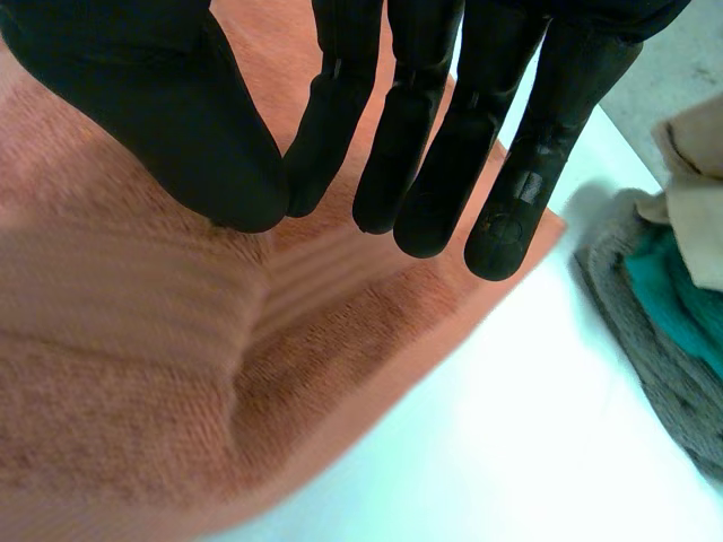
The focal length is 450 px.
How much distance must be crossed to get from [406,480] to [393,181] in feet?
0.360

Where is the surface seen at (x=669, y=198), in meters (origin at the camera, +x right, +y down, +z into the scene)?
(0.179, -0.040, 0.253)

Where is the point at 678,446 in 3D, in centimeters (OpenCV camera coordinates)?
(21.3, 11.9, 29.3)

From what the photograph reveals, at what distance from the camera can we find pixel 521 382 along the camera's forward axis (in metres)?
0.229

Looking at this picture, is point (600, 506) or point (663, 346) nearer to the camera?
point (600, 506)

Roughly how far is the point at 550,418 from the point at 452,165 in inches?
6.61

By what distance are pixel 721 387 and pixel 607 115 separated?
0.480m

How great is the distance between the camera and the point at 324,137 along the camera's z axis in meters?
0.136

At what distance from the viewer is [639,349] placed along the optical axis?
29.0 cm

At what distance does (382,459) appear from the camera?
0.162 meters

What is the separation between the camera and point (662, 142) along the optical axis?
0.288 metres

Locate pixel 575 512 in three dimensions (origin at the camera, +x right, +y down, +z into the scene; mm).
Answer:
(104, 116, 209)

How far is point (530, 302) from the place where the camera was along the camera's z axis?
0.878 ft

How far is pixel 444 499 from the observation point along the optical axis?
171 millimetres

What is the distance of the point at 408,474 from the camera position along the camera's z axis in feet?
0.547

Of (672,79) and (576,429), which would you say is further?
(672,79)

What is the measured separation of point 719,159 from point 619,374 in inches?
5.54

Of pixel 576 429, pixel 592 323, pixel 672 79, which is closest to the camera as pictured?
pixel 576 429

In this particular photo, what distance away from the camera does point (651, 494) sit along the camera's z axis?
0.252 metres

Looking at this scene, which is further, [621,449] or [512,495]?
[621,449]

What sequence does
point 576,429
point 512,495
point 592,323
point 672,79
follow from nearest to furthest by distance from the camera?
point 512,495, point 576,429, point 592,323, point 672,79

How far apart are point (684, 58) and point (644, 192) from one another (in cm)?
28.7

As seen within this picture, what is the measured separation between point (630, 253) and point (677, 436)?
126 mm
